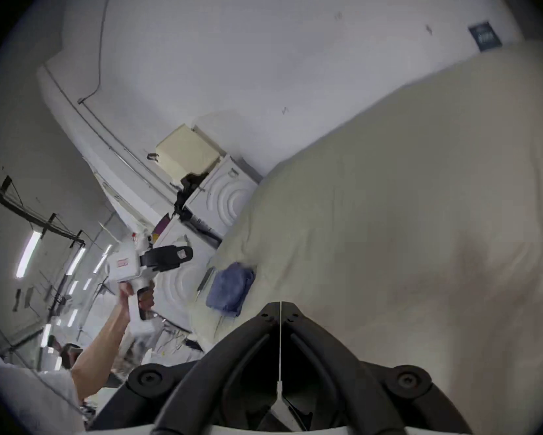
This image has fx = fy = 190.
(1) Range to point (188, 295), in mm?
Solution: Estimated at 1026 millimetres.
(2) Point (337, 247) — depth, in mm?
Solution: Depth: 384 millimetres.
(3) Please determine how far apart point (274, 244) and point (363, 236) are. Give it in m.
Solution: Around 0.343 metres.
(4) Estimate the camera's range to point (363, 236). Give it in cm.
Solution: Roughly 34.3 centimetres from the viewpoint.
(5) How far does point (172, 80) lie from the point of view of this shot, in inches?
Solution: Looks like 45.4 inches.
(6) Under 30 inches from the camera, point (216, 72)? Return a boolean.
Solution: False
